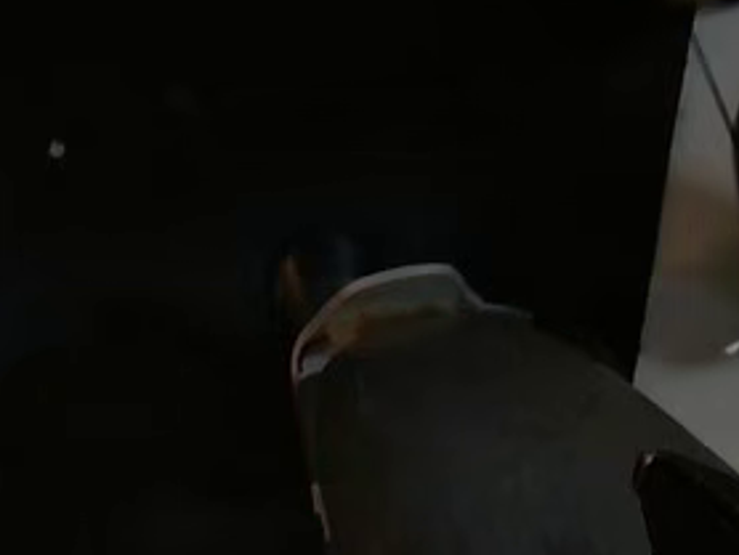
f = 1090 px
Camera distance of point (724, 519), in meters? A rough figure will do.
It's roughly 0.10 meters from the lens.
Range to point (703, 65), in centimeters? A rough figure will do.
Somewhere near 66 centimeters.
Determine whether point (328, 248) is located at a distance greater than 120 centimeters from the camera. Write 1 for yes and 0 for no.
0
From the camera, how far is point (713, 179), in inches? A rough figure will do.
I'd say 26 inches.
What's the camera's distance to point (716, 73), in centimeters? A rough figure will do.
About 66 centimeters.
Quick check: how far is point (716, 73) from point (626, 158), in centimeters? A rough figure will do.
~7 centimeters
